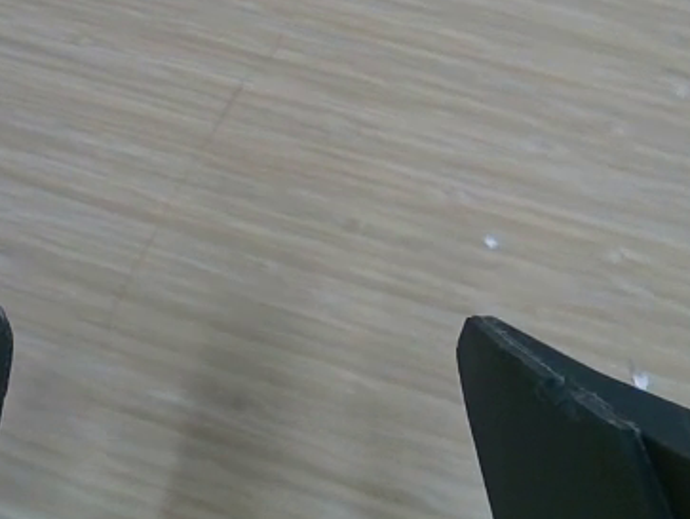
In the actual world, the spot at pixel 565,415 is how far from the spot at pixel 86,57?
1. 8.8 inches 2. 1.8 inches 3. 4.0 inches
1
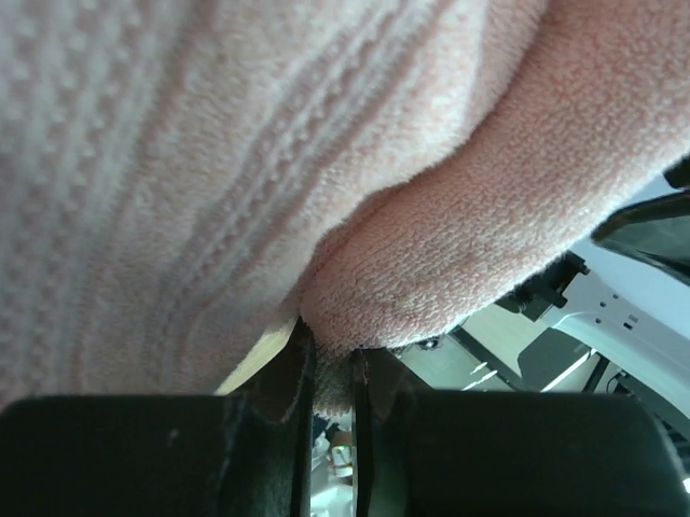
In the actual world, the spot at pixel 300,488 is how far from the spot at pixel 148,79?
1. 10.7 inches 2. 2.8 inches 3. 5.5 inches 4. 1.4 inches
2
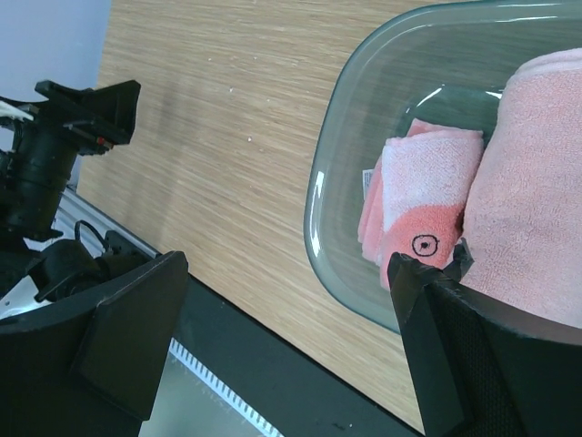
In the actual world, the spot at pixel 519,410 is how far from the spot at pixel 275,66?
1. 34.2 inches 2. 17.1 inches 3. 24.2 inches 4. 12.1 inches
2
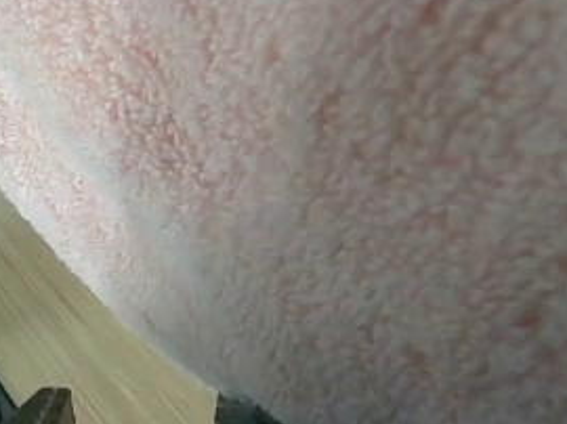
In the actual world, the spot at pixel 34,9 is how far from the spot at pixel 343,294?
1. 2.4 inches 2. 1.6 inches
1
